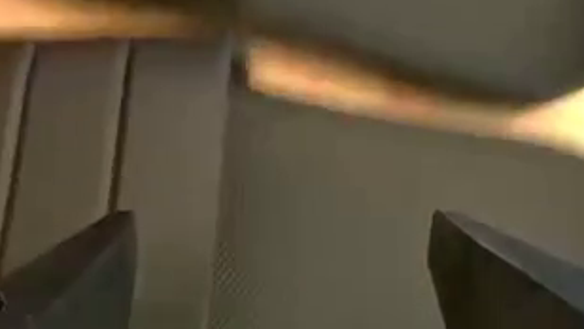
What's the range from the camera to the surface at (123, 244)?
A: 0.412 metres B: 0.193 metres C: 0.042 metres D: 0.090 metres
D

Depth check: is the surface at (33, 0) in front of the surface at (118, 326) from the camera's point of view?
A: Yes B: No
B

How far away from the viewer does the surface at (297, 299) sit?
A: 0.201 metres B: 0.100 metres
A

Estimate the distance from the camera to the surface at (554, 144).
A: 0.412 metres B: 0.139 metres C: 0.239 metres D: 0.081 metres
C

